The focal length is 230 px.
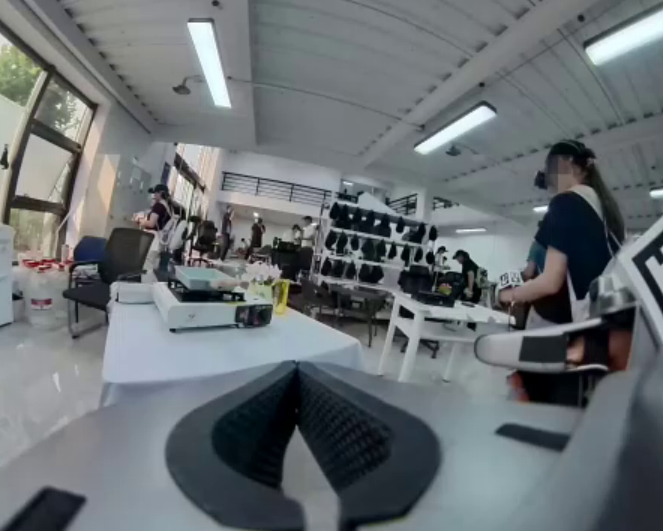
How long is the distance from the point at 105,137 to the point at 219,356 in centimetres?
358.0

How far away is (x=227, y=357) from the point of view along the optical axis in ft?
1.531

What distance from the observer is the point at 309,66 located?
1.873 meters

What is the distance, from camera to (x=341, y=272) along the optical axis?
11.344 ft

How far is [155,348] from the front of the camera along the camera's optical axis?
40.3cm

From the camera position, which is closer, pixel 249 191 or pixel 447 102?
pixel 447 102

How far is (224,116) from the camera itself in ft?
9.269

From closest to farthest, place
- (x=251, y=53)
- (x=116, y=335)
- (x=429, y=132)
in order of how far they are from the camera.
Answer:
(x=116, y=335) < (x=251, y=53) < (x=429, y=132)

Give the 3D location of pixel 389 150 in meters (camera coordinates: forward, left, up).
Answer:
(3.479, -0.991, 1.862)

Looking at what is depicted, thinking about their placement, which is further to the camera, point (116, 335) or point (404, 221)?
point (404, 221)

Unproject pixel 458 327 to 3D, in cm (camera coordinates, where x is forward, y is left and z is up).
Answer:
(196.9, -115.9, -56.7)

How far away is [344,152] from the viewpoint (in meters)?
3.862

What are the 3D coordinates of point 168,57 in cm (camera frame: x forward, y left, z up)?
(150.3, 168.9, 229.4)

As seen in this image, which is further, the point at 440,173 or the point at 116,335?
the point at 440,173

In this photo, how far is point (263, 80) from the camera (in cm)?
208.1

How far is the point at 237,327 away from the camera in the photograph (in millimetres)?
651

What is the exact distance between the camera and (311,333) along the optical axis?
75.8 centimetres

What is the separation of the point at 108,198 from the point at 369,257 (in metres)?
3.728

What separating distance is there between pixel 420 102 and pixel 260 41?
185.5cm

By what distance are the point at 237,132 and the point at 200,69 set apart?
1.525 m

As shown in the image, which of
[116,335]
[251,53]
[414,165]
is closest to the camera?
[116,335]

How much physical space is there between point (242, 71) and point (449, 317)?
9.668ft

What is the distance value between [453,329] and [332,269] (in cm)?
191.4
